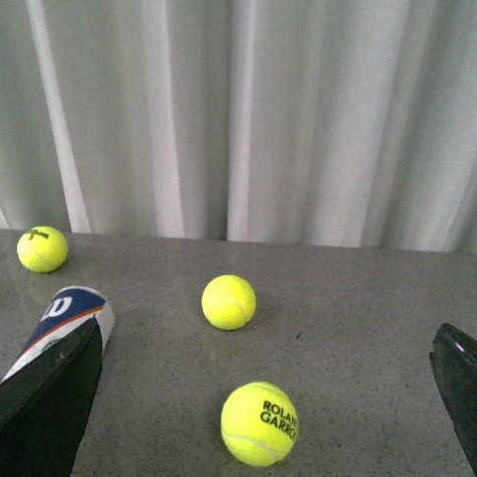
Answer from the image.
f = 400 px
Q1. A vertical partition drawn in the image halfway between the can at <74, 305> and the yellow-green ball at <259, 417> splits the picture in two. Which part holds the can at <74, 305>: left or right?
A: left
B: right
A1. A

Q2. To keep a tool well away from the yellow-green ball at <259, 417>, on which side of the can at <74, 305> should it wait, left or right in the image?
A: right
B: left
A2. B

